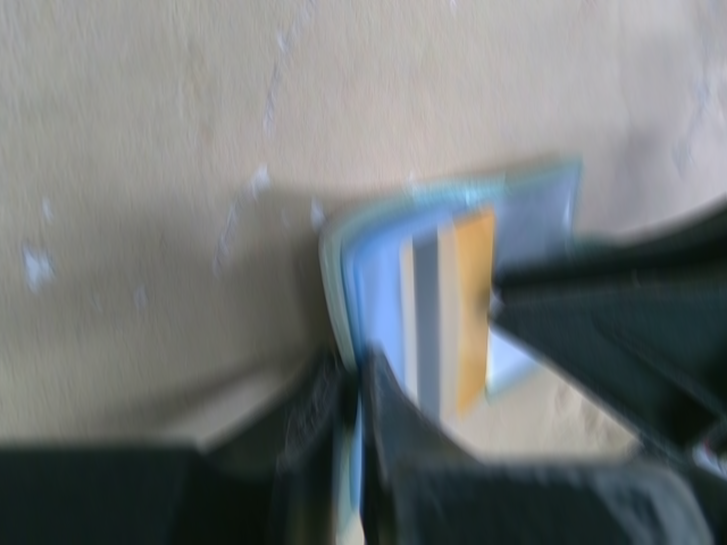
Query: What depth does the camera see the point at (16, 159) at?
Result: 10.0 cm
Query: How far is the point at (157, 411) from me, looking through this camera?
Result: 13.3 cm
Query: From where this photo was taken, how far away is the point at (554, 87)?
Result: 19.9 cm
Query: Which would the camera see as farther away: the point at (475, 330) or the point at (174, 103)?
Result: the point at (475, 330)
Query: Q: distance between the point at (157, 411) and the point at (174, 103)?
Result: 8.0 cm
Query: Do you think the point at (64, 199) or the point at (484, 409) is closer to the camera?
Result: the point at (64, 199)
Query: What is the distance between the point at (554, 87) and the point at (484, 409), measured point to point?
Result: 15.0 cm
